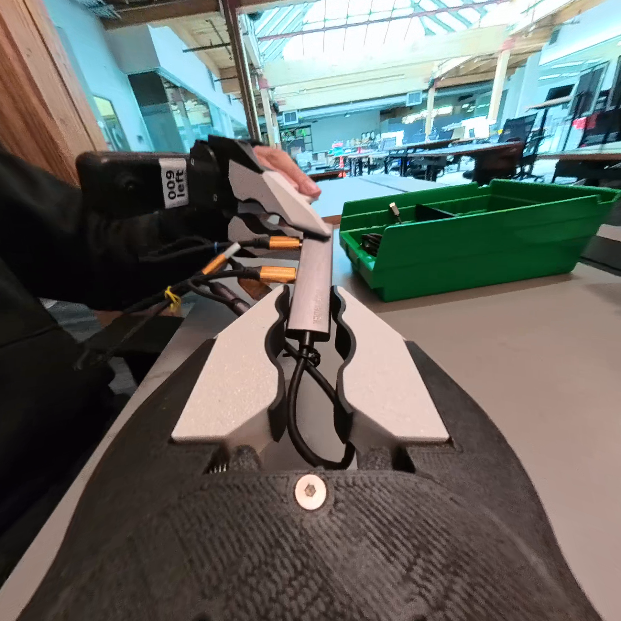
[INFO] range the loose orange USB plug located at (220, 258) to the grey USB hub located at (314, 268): 0.061 m
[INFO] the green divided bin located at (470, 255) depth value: 0.319 m
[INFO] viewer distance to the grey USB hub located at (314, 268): 0.153 m
